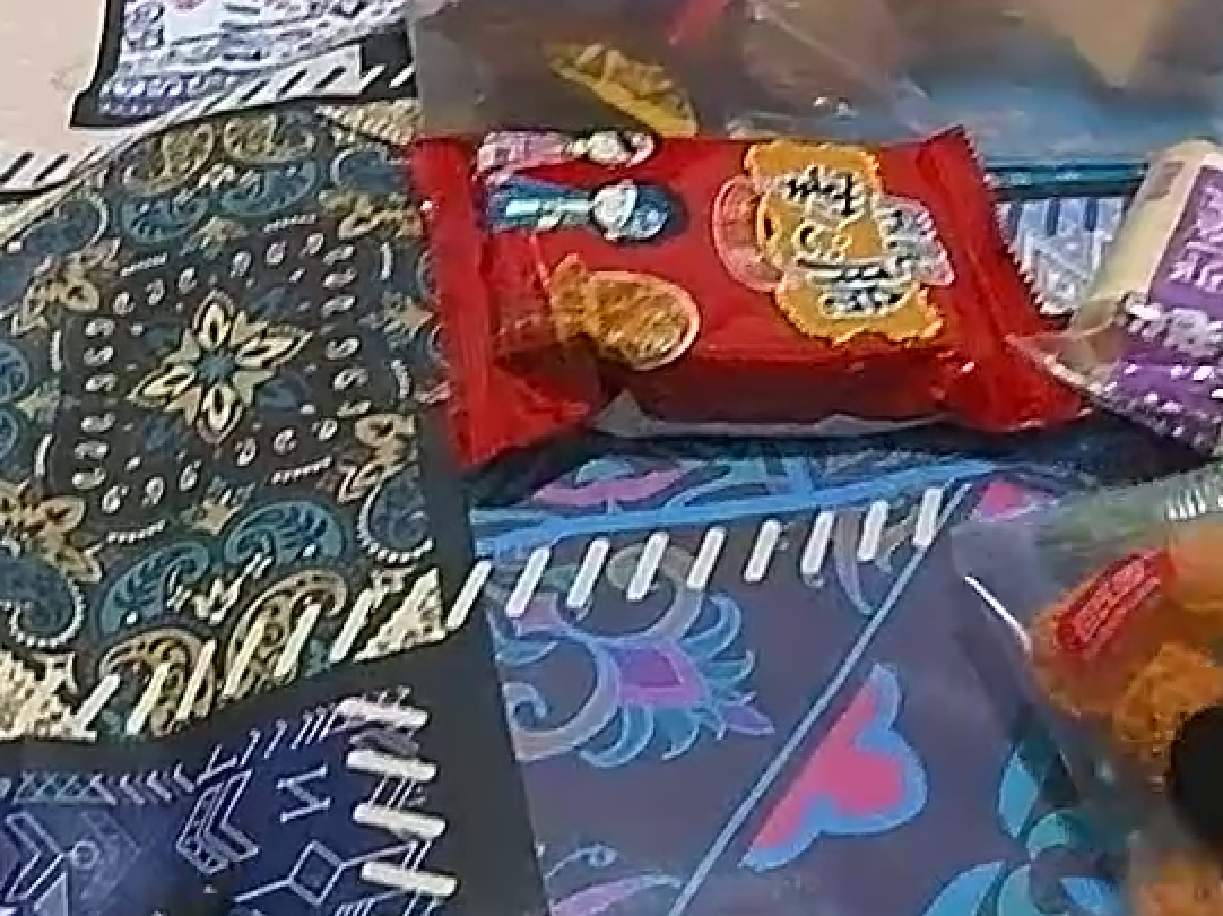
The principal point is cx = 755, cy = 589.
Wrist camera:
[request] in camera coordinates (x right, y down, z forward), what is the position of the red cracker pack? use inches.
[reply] (-0.2, -1.7, 9.8)
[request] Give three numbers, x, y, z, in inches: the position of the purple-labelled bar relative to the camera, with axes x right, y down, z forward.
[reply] (3.1, -1.8, 9.6)
